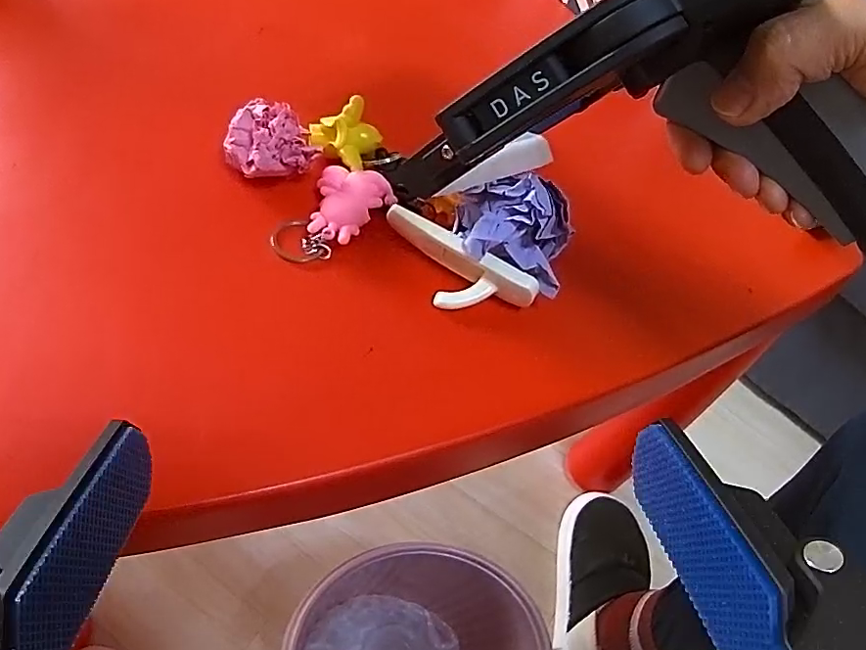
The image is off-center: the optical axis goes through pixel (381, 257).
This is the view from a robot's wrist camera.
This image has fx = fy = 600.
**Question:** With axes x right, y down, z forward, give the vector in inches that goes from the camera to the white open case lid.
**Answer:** [1.2, 0.0, 10.2]

